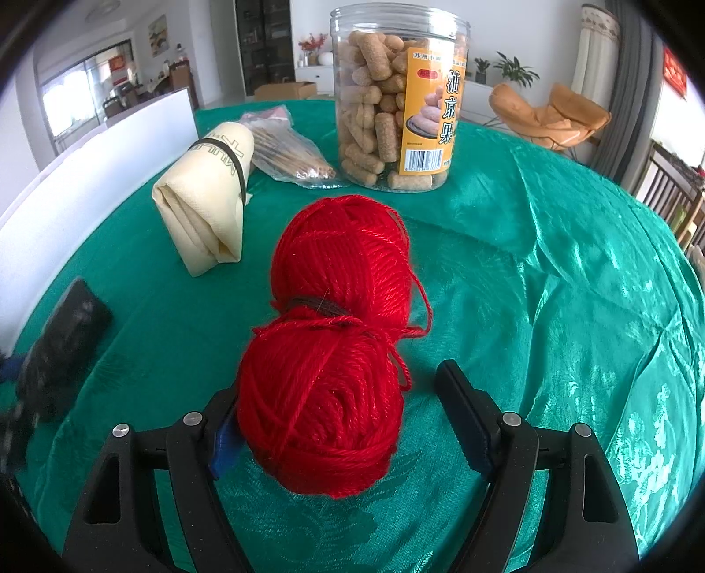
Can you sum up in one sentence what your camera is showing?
My gripper's jaws are on either side of a red bundle of yarn on a table with a shiny green cloth, with a rolled cream item, a plastic bag and a jar of snacks behind it.
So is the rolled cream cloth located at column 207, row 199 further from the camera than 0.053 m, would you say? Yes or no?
yes
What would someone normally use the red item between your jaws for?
Yarn like this is normally used for knitting or crocheting.
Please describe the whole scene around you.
I'm looking across a table covered in a shiny green cloth, with red yarn between my dark gripper jaws. Further back on the table are a rolled cream item with a dark band, a clear plastic bag and a clear jar of snacks with an orange label. Beyond it is a bright room with white walls, an orange-brown chair, plants and curtains.
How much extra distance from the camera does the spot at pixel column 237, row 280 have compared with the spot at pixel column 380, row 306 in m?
0.064 m
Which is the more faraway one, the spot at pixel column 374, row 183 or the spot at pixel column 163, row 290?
the spot at pixel column 374, row 183
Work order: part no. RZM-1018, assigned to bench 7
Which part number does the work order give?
RZM-1018
